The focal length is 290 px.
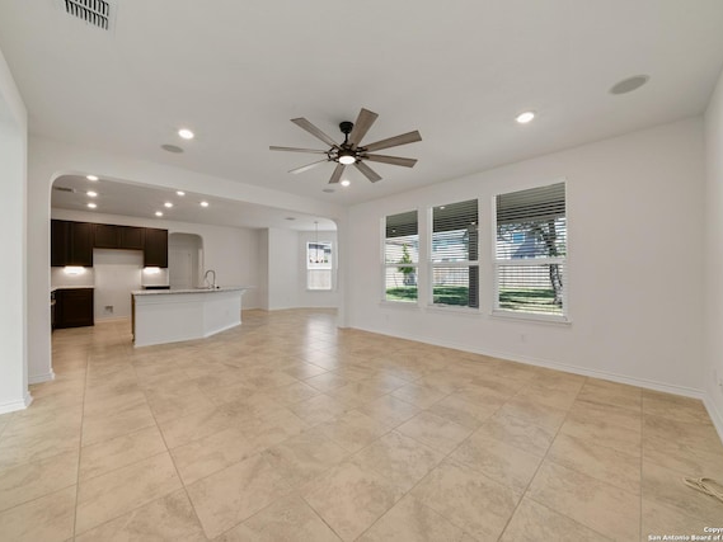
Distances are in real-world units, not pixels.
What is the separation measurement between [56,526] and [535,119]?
15.6 feet

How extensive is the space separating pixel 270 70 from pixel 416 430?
3.13m

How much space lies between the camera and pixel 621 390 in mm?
3261

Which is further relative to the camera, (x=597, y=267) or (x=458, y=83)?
(x=597, y=267)

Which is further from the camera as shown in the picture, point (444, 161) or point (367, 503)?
point (444, 161)

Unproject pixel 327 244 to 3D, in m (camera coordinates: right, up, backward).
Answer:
(-1.32, 0.99, -10.51)

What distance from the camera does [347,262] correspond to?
6830 mm

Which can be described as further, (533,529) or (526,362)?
(526,362)

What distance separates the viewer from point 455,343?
4.95 meters

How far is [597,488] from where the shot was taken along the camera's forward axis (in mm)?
1772

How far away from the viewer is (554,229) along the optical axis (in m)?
4.01

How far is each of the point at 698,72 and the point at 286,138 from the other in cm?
372

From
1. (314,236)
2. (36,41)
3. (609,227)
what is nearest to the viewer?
(36,41)

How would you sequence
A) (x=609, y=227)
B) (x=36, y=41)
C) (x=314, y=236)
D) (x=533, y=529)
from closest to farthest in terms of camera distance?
(x=533, y=529) < (x=36, y=41) < (x=609, y=227) < (x=314, y=236)

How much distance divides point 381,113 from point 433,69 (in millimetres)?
677

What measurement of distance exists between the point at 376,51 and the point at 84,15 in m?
1.89

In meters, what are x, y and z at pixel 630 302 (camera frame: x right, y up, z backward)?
(3.09, -0.36, -3.43)

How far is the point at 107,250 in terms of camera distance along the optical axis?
291 inches

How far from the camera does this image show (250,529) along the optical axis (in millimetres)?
1401

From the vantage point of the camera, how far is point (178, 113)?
280 cm

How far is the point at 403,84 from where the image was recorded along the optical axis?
2438 mm

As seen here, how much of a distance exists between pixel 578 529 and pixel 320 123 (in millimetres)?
3561

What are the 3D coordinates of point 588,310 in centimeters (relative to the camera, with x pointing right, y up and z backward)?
(281, -49, -369)
